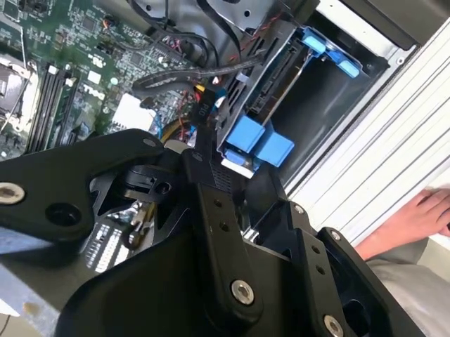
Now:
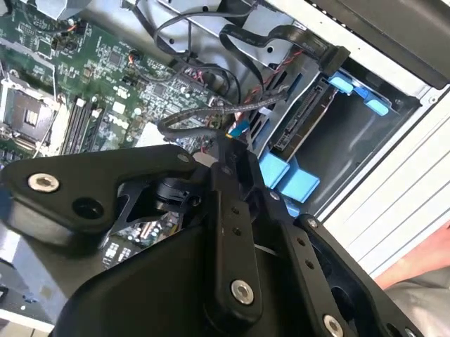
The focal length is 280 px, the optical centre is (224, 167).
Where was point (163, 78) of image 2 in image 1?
[140, 46]
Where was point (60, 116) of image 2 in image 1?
[31, 85]
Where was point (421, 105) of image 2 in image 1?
[389, 66]
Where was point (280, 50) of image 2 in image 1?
[257, 14]
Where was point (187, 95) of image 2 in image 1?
[165, 65]
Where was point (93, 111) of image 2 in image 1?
[67, 80]
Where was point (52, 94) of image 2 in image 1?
[21, 60]
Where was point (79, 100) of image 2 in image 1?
[51, 67]
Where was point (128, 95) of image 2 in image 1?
[103, 63]
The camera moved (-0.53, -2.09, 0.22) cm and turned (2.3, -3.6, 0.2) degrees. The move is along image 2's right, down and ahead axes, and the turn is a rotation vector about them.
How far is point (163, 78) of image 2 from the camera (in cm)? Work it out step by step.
In image 1: (140, 46)
Lens distortion: small
Corrected for the turn = (140, 46) rotated by (-2.3, 3.6, -0.2) degrees = (160, 61)
Parallax in y = 61 - 78 = -17 px
Pixels from centre = 61 - 167 = -106 px
Depth = (focal length * move down - pixels from centre * move ahead) / parallax = (280 * (-2.09) - (-106) * 0.22) / (-17) = (-585.2 - (-23.32)) / (-17) = -561.88 / (-17) = 33.1 cm
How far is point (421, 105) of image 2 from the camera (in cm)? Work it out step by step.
In image 1: (389, 66)
Lens distortion: small
Corrected for the turn = (389, 66) rotated by (-2.3, 3.6, -0.2) degrees = (411, 74)
Parallax in y = 74 - 105 = -31 px
Pixels from centre = 74 - 167 = -93 px
Depth = (focal length * move down - pixels from centre * move ahead) / parallax = (280 * (-2.09) - (-93) * 0.22) / (-31) = (-585.2 - (-20.46)) / (-31) = -564.74 / (-31) = 18.2 cm
